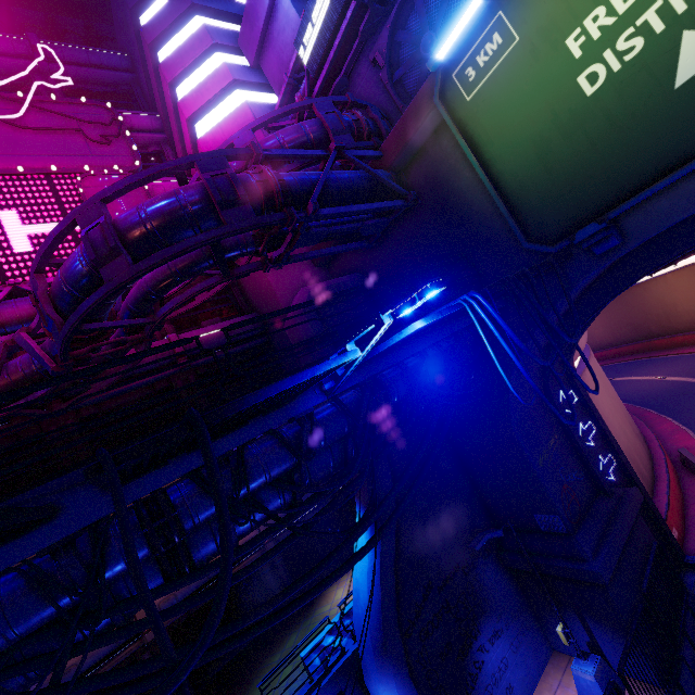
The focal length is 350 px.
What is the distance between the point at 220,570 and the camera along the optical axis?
9.11 feet

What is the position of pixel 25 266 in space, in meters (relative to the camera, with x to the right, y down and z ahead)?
(-13.28, -3.34, 14.33)

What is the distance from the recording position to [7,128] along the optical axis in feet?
52.0

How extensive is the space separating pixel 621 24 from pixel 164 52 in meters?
22.8

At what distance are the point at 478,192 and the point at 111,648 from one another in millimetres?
19502

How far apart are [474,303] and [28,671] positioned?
8.44 metres

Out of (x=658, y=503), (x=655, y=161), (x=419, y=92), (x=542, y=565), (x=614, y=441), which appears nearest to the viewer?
(x=655, y=161)

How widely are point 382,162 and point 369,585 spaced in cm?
1345

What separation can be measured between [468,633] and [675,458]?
17.1m

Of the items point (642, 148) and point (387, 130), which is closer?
point (642, 148)

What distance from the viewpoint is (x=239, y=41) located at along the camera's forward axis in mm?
18219

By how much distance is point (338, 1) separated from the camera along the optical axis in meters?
12.1

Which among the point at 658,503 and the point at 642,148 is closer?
the point at 642,148

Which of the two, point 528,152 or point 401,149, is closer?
point 528,152

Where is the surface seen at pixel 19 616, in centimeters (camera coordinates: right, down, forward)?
(-413, 338, 437)

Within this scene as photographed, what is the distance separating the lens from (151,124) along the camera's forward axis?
68.2ft

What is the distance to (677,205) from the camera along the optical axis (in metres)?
7.11

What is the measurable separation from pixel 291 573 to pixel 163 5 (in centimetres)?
3048

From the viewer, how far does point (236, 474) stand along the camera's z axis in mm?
6137

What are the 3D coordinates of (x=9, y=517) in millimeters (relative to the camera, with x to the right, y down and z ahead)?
(-2453, 1232, 2520)

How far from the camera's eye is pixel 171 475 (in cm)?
476

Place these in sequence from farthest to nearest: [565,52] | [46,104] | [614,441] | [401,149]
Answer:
[46,104]
[614,441]
[401,149]
[565,52]

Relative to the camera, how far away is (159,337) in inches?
678
